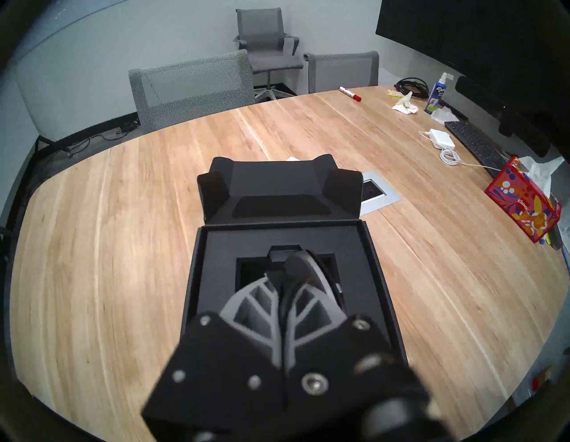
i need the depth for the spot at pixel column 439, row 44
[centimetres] 74.6
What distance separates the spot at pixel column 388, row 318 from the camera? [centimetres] 22.1
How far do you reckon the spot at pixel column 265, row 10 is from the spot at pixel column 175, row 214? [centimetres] 233.6
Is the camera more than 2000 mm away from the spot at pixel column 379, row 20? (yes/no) No
